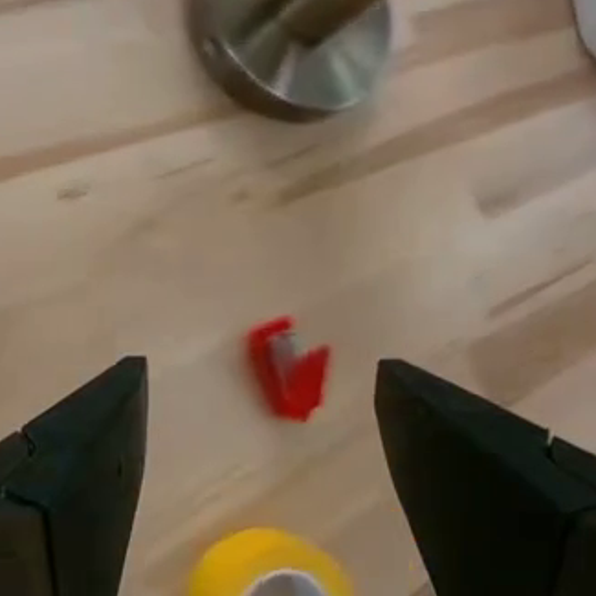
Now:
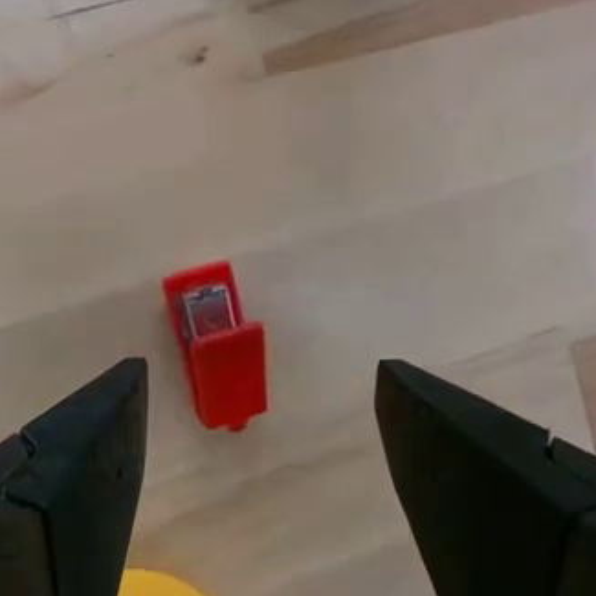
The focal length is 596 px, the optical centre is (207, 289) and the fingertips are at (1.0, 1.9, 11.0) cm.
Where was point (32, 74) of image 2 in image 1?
[148, 213]
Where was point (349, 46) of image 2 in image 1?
[322, 184]
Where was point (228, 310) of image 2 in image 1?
[293, 345]
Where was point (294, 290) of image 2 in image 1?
[317, 331]
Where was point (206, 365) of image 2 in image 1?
[289, 379]
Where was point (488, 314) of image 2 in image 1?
[421, 335]
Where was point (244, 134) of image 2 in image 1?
[274, 240]
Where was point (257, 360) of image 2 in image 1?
[319, 372]
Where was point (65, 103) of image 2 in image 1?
[173, 230]
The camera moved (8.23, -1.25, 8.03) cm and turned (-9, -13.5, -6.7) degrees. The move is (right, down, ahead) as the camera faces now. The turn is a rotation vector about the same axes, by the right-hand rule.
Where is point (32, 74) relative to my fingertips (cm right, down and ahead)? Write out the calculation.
Same point in image 1: (148, 213)
Lens distortion: small
With the camera's turn undone = (148, 213) rotated by (9, 13.5, 6.7) degrees = (305, 116)
Parallax in x = 305 - 32 = 273 px
Pixels from centre = 305 - 207 = 98 px
Depth = (focal length * move right - pixels from centre * move ahead) / parallax = (596 * 8.23 - 98 * 8.03) / 273 = (4905.08 - 786.94) / 273 = 4118.14 / 273 = 15.1 cm
Right of the camera = (x - centre x) * depth / focal length = (32 - 207) * 15.1 / 596 = -4.4 cm
Down from the camera = (y - centre y) * depth / focal length = (74 - 289) * 15.1 / 596 = -5.4 cm
From the fingertips = (right, down, depth) - fingertips = (-4.4, -5.4, 15.1) - (1.0, 1.9, 11.0) = (-5.4, -7.3, 4.1) cm
Between the fingers? no
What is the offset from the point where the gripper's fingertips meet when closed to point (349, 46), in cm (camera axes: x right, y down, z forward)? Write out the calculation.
Same point in image 1: (322, 184)
Lens distortion: small
With the camera's turn undone = (322, 184) rotated by (9, 13.5, 6.7) degrees = (505, 96)
Parallax in x = 505 - 349 = 156 px
Pixels from centre = 505 - 207 = 298 px
Depth = (focal length * move right - pixels from centre * move ahead) / parallax = (596 * 8.23 - 298 * 8.03) / 156 = (4905.08 - 2392.94) / 156 = 2512.14 / 156 = 16.1 cm
Right of the camera = (x - centre x) * depth / focal length = (349 - 207) * 16.1 / 596 = 3.8 cm
Down from the camera = (y - centre y) * depth / focal length = (46 - 289) * 16.1 / 596 = -6.6 cm
From the fingertips = (right, down, depth) - fingertips = (3.8, -6.6, 16.1) - (1.0, 1.9, 11.0) = (2.8, -8.5, 5.1) cm
Between the fingers? no
